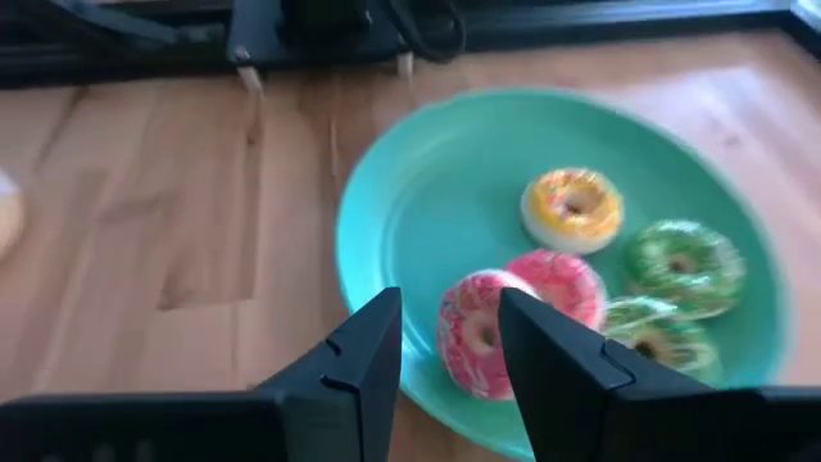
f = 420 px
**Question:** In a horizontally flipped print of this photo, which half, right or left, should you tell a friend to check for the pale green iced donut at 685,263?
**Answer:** left

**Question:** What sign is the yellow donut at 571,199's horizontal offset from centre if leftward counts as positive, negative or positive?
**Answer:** negative

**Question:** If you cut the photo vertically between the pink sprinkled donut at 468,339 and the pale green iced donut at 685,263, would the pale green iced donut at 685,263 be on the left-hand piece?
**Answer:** no

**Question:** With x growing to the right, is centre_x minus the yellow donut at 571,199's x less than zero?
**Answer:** yes

